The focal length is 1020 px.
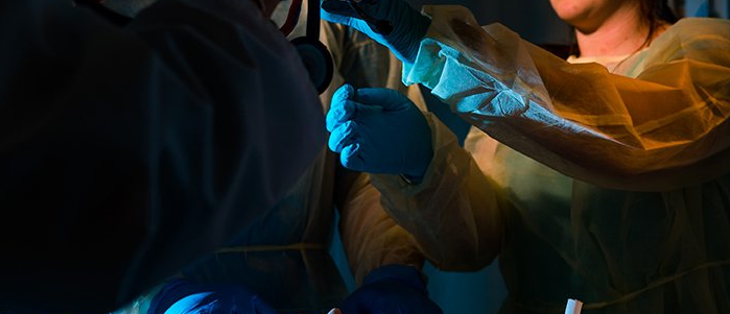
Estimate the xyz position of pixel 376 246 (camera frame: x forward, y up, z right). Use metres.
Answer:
(1.52, -0.13, 0.02)

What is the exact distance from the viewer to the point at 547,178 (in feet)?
4.85

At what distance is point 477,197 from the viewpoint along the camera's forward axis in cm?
148

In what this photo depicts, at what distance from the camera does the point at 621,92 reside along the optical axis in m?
1.28

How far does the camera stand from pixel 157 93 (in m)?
0.62

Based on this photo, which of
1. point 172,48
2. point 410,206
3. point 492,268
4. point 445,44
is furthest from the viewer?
point 492,268

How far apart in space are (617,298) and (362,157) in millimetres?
411

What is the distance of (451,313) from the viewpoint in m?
2.06

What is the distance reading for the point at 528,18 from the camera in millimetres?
2125

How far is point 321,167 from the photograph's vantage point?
1589 mm

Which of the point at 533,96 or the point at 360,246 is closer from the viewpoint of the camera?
the point at 533,96

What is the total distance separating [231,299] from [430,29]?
0.40 meters

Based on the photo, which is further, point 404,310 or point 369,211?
point 369,211

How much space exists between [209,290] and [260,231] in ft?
0.77

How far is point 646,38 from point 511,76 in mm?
506

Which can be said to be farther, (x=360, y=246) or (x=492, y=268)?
(x=492, y=268)

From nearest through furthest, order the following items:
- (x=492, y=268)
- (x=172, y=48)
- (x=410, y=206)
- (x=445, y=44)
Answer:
(x=172, y=48)
(x=445, y=44)
(x=410, y=206)
(x=492, y=268)

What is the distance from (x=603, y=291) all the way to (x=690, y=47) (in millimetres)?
363

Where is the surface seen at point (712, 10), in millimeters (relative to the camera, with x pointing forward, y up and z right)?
(2120, 312, 745)

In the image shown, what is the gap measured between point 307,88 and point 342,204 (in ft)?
3.18

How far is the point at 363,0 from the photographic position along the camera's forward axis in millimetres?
1098

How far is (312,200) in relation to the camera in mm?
1575

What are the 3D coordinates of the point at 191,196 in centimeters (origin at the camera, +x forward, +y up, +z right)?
(64, -2, -10)
